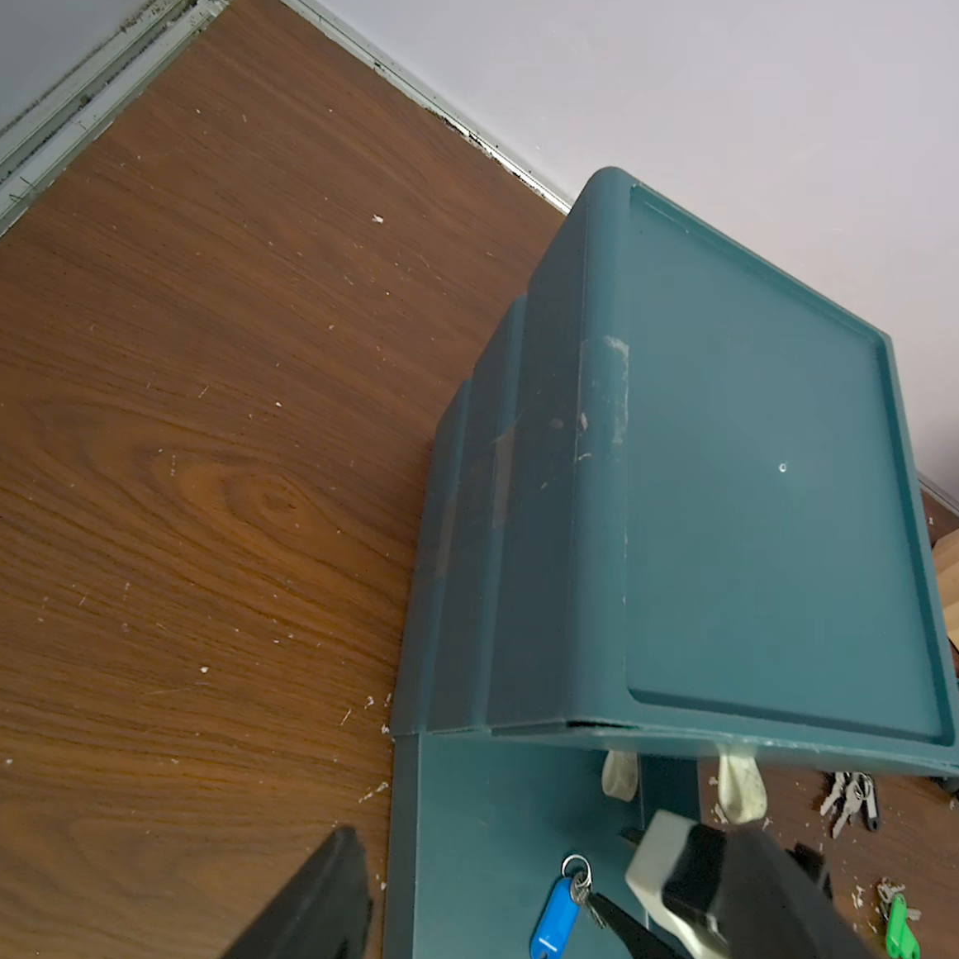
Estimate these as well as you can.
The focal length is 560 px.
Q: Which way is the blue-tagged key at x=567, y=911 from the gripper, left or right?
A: right
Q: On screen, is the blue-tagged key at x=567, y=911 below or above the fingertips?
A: below
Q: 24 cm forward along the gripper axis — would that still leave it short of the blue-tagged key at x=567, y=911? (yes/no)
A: no
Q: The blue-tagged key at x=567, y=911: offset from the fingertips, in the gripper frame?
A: 1.5 cm right, 27.6 cm down, 14.7 cm forward
